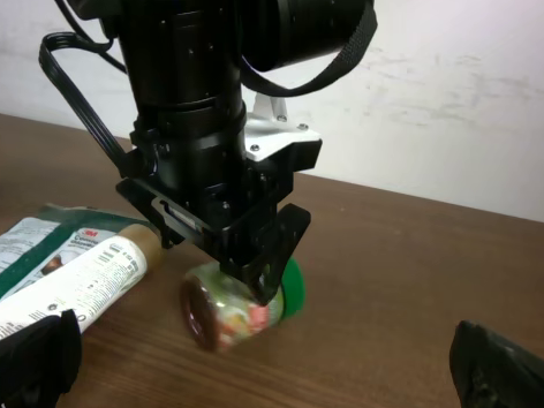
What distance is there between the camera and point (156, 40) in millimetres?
152

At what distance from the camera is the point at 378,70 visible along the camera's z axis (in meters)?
0.55

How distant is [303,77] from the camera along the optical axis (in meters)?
0.57

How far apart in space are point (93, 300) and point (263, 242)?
0.525 feet

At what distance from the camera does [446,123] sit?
55.8 cm

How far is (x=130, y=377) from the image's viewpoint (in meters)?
0.27

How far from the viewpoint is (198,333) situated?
0.30 m

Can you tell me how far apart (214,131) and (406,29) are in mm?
441

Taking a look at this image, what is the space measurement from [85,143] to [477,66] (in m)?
0.62

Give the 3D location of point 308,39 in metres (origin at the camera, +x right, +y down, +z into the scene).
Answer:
(0.017, -0.080, 0.182)

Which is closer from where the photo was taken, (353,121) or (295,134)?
(295,134)

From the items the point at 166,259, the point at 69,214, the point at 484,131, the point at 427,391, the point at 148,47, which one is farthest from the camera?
the point at 484,131

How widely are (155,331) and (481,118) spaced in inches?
20.33

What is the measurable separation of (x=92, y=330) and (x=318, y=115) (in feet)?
1.45

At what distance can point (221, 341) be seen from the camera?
27.5cm

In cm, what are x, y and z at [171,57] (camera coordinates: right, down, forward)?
(-4.3, -6.3, 15.7)

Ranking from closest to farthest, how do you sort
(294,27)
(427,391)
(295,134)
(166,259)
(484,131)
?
(294,27), (295,134), (427,391), (166,259), (484,131)

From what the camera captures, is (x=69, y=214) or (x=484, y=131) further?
(x=484, y=131)

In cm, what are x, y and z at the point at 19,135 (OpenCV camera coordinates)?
(-44.8, -12.1, 63.7)

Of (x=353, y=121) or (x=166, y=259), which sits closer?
(x=166, y=259)

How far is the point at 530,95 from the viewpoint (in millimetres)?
520

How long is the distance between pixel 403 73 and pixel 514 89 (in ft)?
0.48

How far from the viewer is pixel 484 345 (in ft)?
0.27
